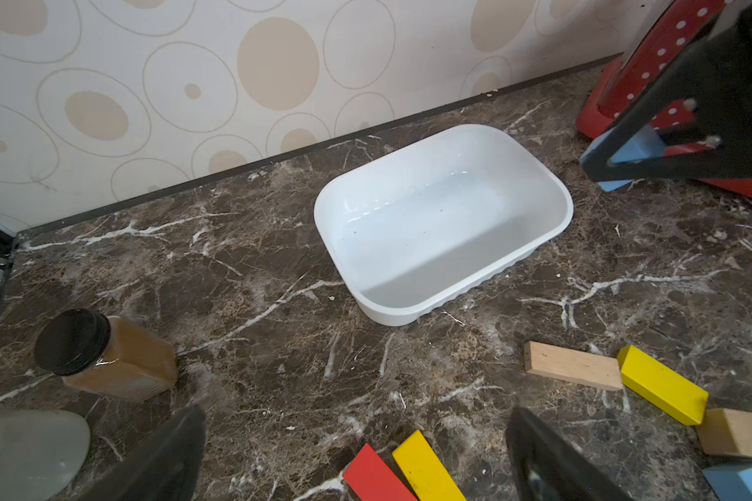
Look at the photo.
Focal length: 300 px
### Which way should the end effector shift to line up with the spice bottle at x=108, y=356, left or right?
Left

### Which way should the end effector shift to line up with the black lid at x=71, y=343, left or right?
Left

### Which way should the end effector shift to line up with the white tub at x=432, y=217, left or right?
Right

### Which way should the end effector shift to line up with the yellow bar at x=432, y=484, left or right?
Right

### how far forward along the gripper's axis is the spice bottle at x=108, y=356 relative to the finger tips
0.103 metres

### Please tell me how far I should go up or down in the tool frame to center on the yellow bar at x=432, y=484.
Down: 0.168 metres

### How much further along its pointing direction must the tool tip go to reach the level of the black lid at x=71, y=343?
0.098 metres

